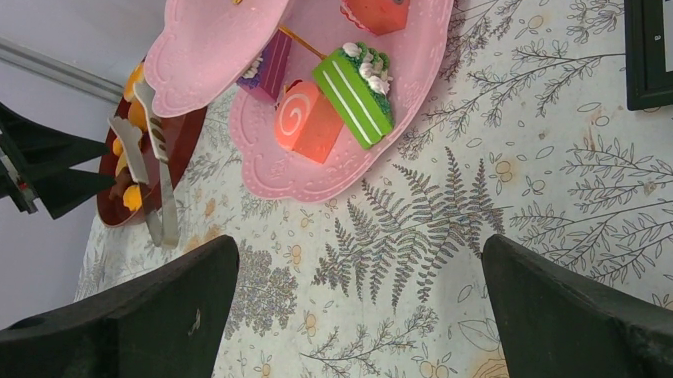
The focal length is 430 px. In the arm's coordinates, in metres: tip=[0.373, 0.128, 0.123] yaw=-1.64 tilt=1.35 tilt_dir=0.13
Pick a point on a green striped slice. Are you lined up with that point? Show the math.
Green striped slice: at (344, 87)
Where the gripper would land, going straight down: (509, 289)
Error right in the image ≈ -0.082 m
Error up in the image ≈ 0.147 m
Image right, in the arm's axes = (cos(yaw), sin(yaw)) = (cos(-1.64), sin(-1.64)) = (-0.069, -0.998)
Image up, in the arm's axes = (-sin(yaw), cos(yaw)) = (0.998, -0.069)
Move = error right · image right + error up · image up = -0.082 · (-0.069, -0.998) + 0.147 · (0.998, -0.069) = (0.152, 0.072) m
New position = tip + move = (0.373, 0.128) + (0.152, 0.072) = (0.525, 0.200) m
Length of the move = √(0.152² + 0.072²) = 0.168 m
Lined up (within 0.02 m)? 0.168 ≥ 0.02, so no
